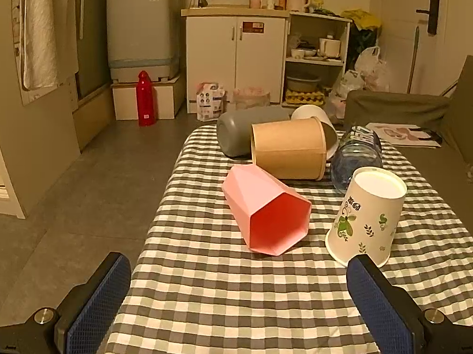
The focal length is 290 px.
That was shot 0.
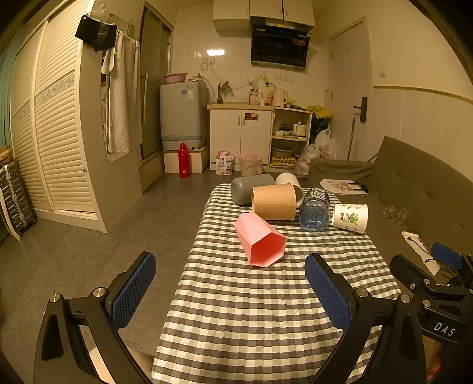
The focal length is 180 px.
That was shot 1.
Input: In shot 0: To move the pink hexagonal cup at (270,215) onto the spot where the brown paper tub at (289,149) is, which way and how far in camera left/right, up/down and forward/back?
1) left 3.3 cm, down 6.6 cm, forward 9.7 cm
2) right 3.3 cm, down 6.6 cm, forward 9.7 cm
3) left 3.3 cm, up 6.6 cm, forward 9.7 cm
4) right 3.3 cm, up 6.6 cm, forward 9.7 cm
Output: 4
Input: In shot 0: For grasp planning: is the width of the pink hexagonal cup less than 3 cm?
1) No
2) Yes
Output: 1
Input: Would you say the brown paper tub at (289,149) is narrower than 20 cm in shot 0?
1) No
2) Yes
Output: 2
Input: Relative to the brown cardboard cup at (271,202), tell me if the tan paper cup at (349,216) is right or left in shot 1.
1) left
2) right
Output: 2
